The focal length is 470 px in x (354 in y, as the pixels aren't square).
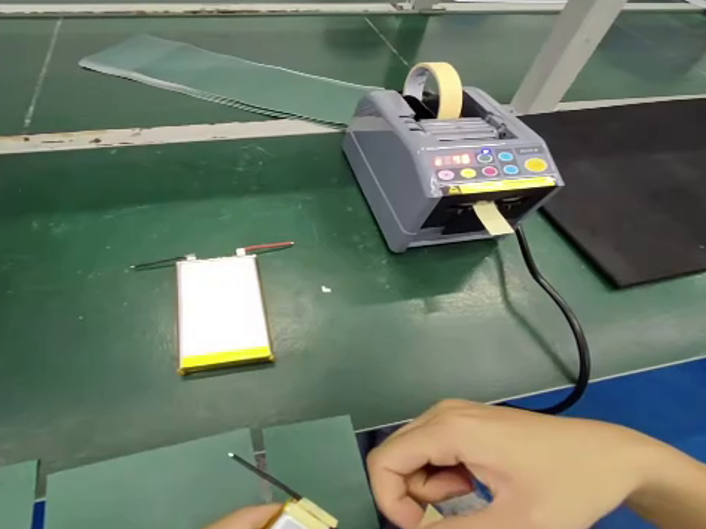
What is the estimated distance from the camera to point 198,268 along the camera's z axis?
1.256 ft

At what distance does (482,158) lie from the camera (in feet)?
1.11

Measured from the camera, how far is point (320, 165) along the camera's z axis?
510 millimetres

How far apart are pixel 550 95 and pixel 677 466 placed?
0.55 metres

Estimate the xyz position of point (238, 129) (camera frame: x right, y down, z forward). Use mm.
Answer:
(-137, -213, 529)

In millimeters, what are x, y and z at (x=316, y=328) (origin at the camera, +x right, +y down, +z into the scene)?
(-30, 66, 381)

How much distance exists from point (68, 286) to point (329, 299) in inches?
8.45

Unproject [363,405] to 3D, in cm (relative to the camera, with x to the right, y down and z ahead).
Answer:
(0.7, 13.0, 35.1)

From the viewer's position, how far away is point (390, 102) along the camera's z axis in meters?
0.38

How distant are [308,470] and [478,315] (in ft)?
0.67

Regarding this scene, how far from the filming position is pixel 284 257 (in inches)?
16.63

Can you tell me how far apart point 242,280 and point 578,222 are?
33.9 cm

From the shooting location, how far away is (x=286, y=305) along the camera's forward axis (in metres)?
0.39

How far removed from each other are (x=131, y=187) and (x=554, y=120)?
0.56 m

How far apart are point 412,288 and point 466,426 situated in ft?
0.68

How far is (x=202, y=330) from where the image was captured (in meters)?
0.35

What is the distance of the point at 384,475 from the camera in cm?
22.6

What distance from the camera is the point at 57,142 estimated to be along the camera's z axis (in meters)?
0.48
